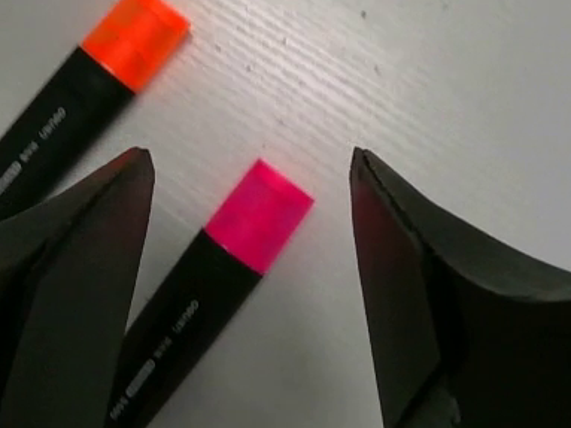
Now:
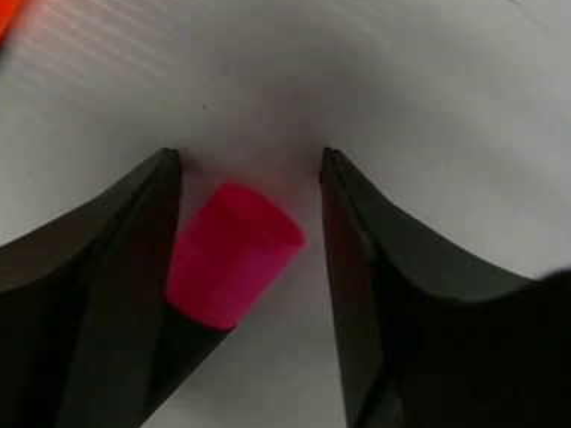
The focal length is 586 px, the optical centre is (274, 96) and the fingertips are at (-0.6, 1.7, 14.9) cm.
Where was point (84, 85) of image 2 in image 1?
[188, 123]
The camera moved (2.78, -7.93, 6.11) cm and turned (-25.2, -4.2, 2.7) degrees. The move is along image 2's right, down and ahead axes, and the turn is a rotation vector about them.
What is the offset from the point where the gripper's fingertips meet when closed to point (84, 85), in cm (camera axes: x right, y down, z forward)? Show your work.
Same point in image 1: (188, 123)
Lens distortion: small
Without the rotation = (188, 123) rotated by (25.2, 4.2, -2.7) degrees = (222, -143)
Disparity in y = -143 - 85 = -228 px
Pixels from centre = -143 - 96 = -239 px
Depth = (focal length · move down - pixels from centre · move ahead) / disparity = (586 · (-7.93) - (-239) · 6.11) / (-228) = (-4646.98 - (-1460.29)) / (-228) = -3186.69 / (-228) = 14.0 cm
Right of the camera = (x - centre x) · depth / focal length = (84 - 274) · 14.0 / 586 = -4.5 cm
Down from the camera = (y - centre y) · depth / focal length = (85 - 96) · 14.0 / 586 = -0.3 cm
From the fingertips = (right, down, depth) - fingertips = (-4.5, -0.3, 14.0) - (-0.6, 1.7, 14.9) = (-3.9, -2.0, -0.9) cm
Is that point where the fingertips would close? no
